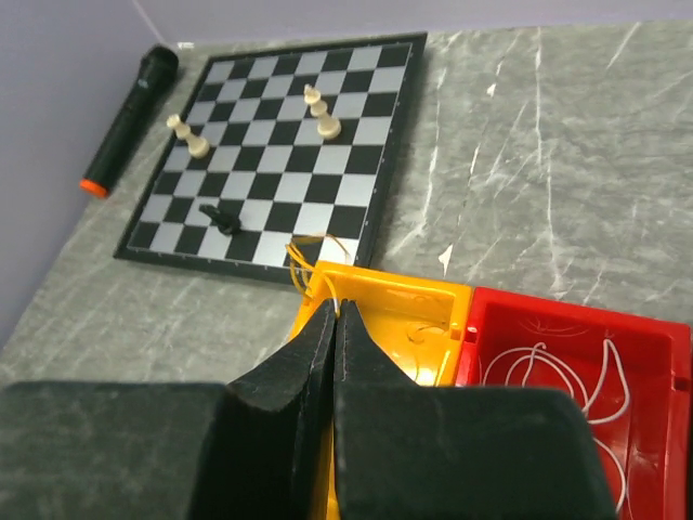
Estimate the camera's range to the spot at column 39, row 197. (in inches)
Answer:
22.5
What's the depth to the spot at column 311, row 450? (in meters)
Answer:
0.060
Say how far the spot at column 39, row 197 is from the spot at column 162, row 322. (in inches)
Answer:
11.5
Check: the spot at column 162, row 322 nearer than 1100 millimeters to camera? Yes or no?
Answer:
Yes
